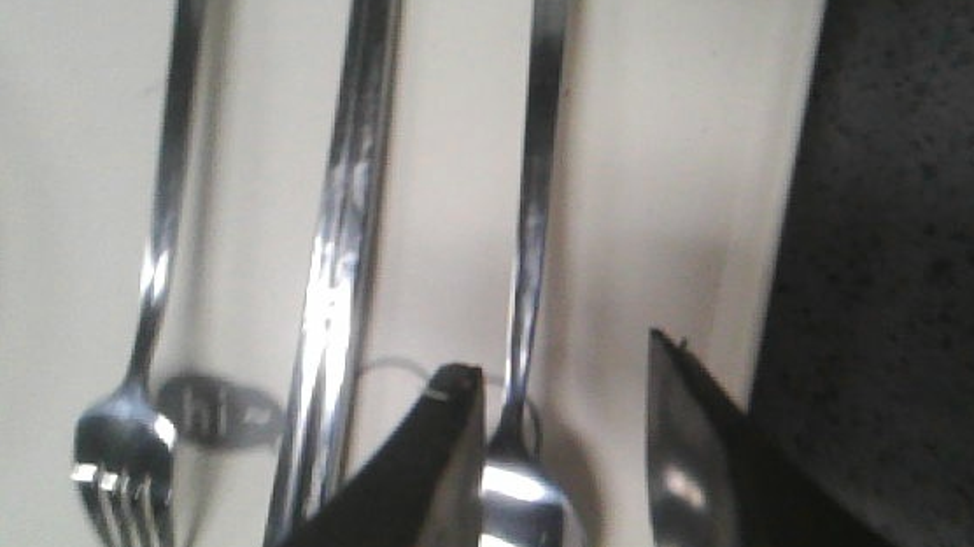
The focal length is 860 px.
- Horizontal alignment with the fork located at (125, 440) requires moving which way, left or right?
- Left
- What left-right and up-down translation of the end effector aligns it with the spoon located at (533, 533), leaving depth alone? A rough figure will do.
- Left by 0.01 metres, down by 0.06 metres
- fingertips to the fork located at (125, 440), forward component along the tool axis only? A rough figure will do.
- 0.05 metres
- How far ahead of the fingertips is the spoon located at (533, 533), measured along the gripper's pointing direction? A rough figure will do.
- 0.04 metres
